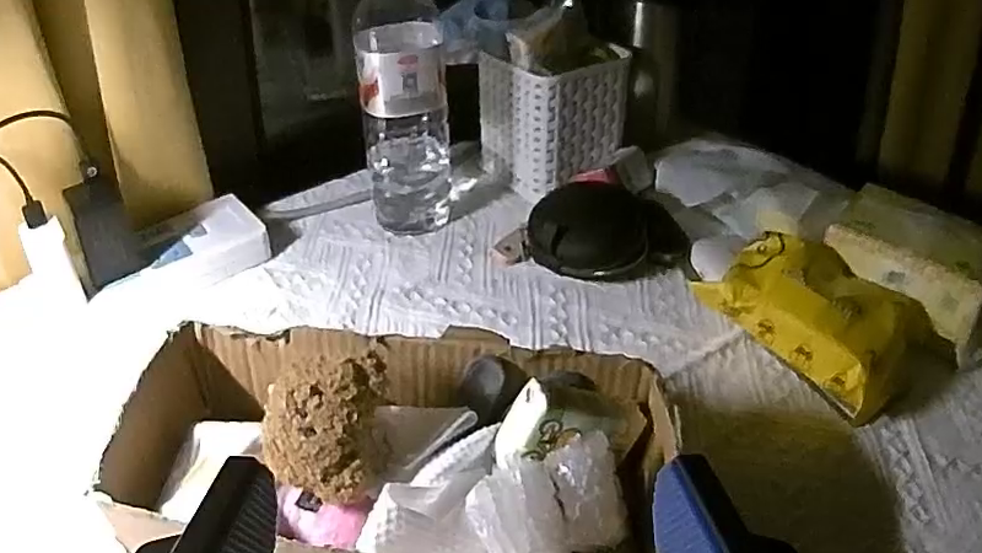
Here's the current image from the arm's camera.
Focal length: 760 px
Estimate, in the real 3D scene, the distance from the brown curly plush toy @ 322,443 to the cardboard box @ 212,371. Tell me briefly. It comes to 11.6 cm.
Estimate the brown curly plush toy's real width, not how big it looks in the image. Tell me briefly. 5.2 cm, roughly.
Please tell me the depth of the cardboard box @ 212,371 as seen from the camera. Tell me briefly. It's about 41.2 cm away.
